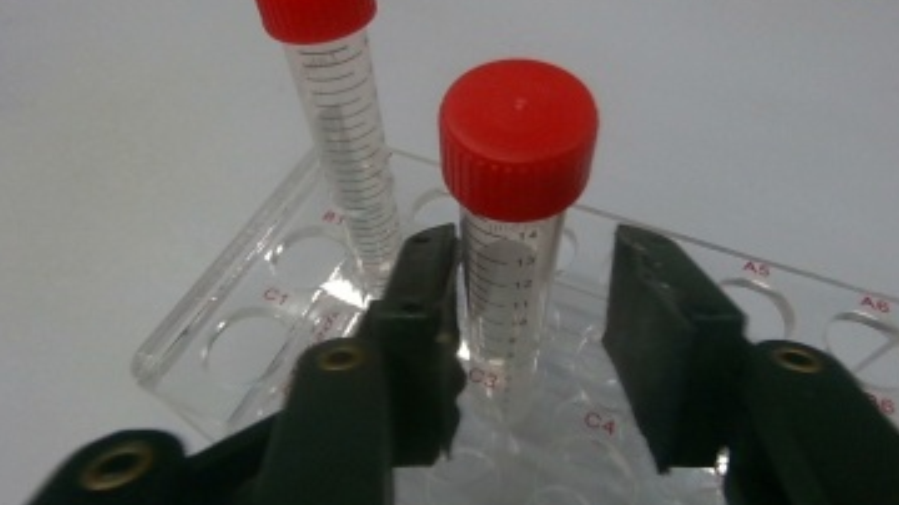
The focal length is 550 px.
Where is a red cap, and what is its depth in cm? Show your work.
Location: (515, 118)
Edge pixels: (440, 141), (593, 141)
Size in the image = 593 - 440 = 153 px
True size ≈ 1.9 cm
Depth = focal length · true size / size in the image = 550 · 1.9 / 153 = 6.8 cm
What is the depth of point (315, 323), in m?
0.193
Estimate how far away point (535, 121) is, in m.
0.068
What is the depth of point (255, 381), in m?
0.179
